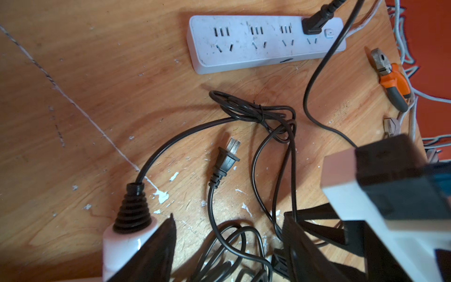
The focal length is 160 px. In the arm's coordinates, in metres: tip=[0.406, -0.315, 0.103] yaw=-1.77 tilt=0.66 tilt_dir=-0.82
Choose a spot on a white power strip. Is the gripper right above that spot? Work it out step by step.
White power strip: pixel (231, 42)
Where the gripper would land: (197, 190)
Gap right in the picture: about 0.026 m
Gap up in the picture: about 0.141 m
Picture right, in the arm's axes = (cos(yaw), sin(yaw)) = (cos(-1.77), sin(-1.77)) = (-0.198, -0.980)
Picture up, in the arm's axes = (-sin(yaw), cos(yaw)) = (0.980, -0.198)
Move = gap right * picture right + gap up * picture up = 0.026 * (-0.198, -0.980) + 0.141 * (0.980, -0.198) = (0.133, -0.053) m
New position = tip + move = (0.406, -0.315) + (0.133, -0.053) = (0.539, -0.368) m
Length of the move = sqrt(0.133^2 + (-0.053)^2) = 0.143 m
Lined up (within 0.02 m)? 0.143 >= 0.02, so no
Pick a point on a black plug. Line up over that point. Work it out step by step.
Black plug: pixel (313, 22)
Where the gripper would land: (197, 190)
Gap right in the picture: about 0.129 m
Gap up in the picture: about 0.182 m
Picture right, in the arm's axes = (cos(yaw), sin(yaw)) = (cos(-1.77), sin(-1.77)) = (-0.198, -0.980)
Picture up, in the arm's axes = (-sin(yaw), cos(yaw)) = (0.980, -0.198)
Move = gap right * picture right + gap up * picture up = 0.129 * (-0.198, -0.980) + 0.182 * (0.980, -0.198) = (0.153, -0.162) m
New position = tip + move = (0.406, -0.315) + (0.153, -0.162) = (0.559, -0.477) m
Length of the move = sqrt(0.153^2 + (-0.162)^2) = 0.223 m
Lined up before the move (within 0.02 m)? 0.223 >= 0.02, so no
